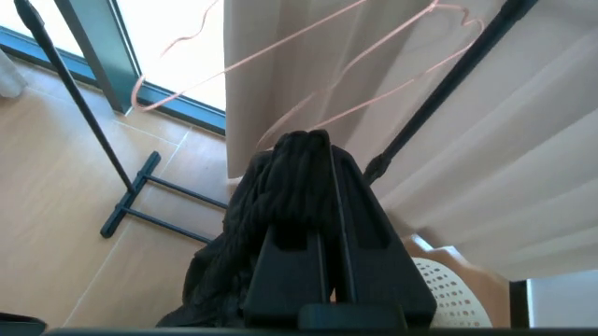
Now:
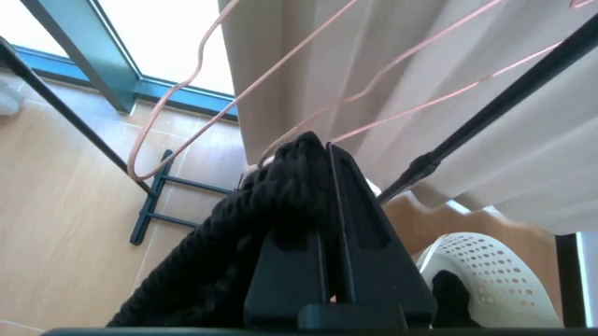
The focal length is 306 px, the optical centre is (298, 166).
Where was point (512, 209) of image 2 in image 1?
[470, 250]
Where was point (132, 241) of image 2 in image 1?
[102, 233]
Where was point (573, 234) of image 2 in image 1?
[524, 281]
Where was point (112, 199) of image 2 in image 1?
[91, 190]
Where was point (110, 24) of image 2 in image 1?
[124, 27]
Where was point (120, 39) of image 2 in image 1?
[129, 41]
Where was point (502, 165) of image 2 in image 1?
[457, 199]
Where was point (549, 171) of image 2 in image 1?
[498, 209]
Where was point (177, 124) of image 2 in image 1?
[168, 130]
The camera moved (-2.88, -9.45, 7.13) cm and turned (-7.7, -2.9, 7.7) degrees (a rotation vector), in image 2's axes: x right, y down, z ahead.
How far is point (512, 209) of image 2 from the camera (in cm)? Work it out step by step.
Same point in image 1: (470, 250)
Lens distortion: small
Without the rotation = (470, 250) rotated by (7.7, 2.9, -7.7) degrees = (494, 184)
Parallax in y = 184 - 209 = -25 px
Pixels from centre = 184 - 166 = 18 px
Depth = (focal length * move down - pixels from centre * move ahead) / parallax = (306 * (-9.45) - 18 * 7.13) / (-25) = (-2891.7 - 128.34) / (-25) = -3020.04 / (-25) = 120.8 cm
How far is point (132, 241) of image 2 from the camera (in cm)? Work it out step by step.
Same point in image 1: (102, 233)
Lens distortion: small
Without the rotation = (102, 233) rotated by (7.7, 2.9, -7.7) degrees = (135, 213)
Parallax in y = 213 - 241 = -28 px
Pixels from centre = 213 - 166 = 47 px
Depth = (focal length * move down - pixels from centre * move ahead) / parallax = (306 * (-9.45) - 47 * 7.13) / (-28) = (-2891.7 - 335.11) / (-28) = -3226.81 / (-28) = 115.2 cm
